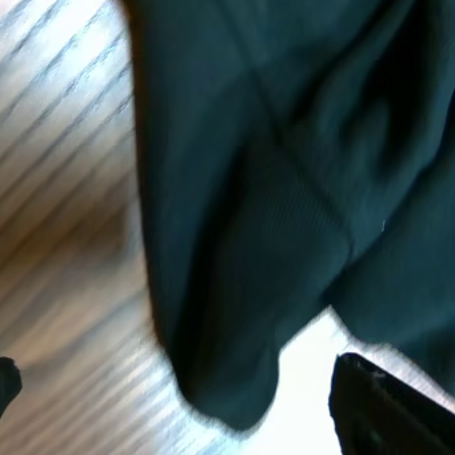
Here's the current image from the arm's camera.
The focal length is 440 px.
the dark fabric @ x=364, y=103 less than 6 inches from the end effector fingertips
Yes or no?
yes
